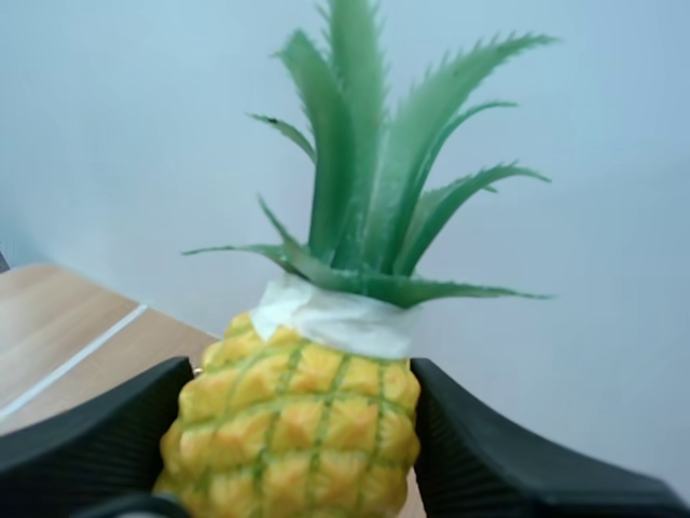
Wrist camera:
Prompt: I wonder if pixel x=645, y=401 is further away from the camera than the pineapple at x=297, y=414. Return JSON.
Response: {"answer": true}

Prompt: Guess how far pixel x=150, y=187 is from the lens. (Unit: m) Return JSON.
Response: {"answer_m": 0.436}

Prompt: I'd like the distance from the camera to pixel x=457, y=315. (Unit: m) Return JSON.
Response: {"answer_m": 0.353}

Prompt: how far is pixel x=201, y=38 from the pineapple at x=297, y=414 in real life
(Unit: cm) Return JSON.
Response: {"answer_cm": 32.2}

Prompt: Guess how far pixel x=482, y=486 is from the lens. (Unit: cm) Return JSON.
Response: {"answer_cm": 6.6}

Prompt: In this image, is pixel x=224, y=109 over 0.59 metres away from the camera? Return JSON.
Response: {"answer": false}

